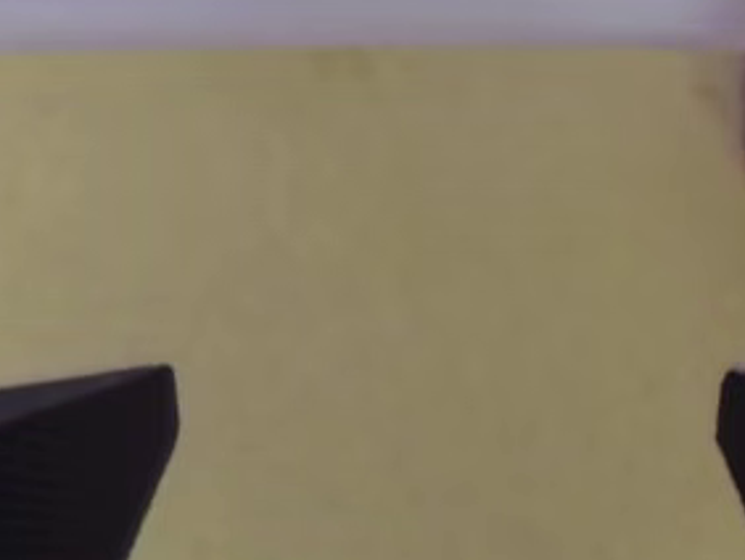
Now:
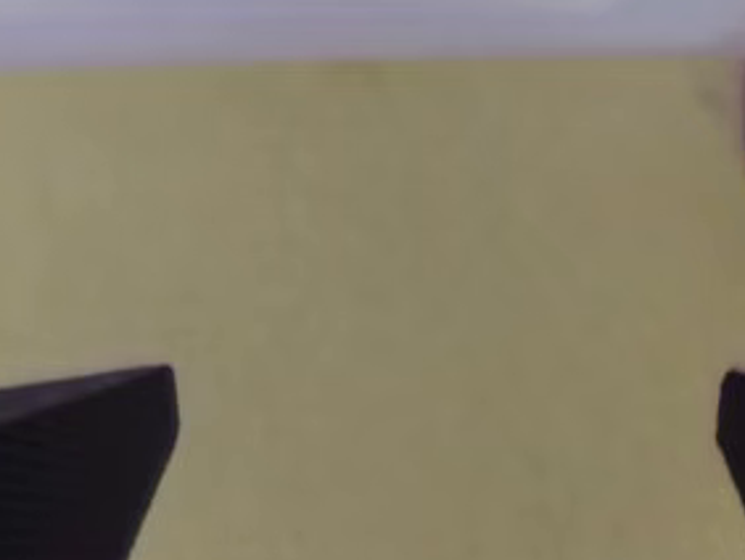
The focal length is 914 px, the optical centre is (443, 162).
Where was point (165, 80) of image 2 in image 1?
[147, 65]
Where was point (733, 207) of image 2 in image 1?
[729, 211]
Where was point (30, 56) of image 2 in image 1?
[8, 34]
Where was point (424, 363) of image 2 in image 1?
[411, 369]
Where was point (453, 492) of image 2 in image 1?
[439, 506]
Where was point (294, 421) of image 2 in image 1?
[276, 430]
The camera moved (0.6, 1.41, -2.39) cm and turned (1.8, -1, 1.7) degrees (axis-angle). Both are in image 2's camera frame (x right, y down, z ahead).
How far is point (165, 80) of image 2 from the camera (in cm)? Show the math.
Same point in image 1: (147, 65)
Lens distortion: too large to triangulate
Estimated depth: about 51.7 cm
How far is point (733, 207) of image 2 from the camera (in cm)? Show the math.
Same point in image 1: (729, 211)
Lens distortion: too large to triangulate
Estimated depth: about 67.7 cm
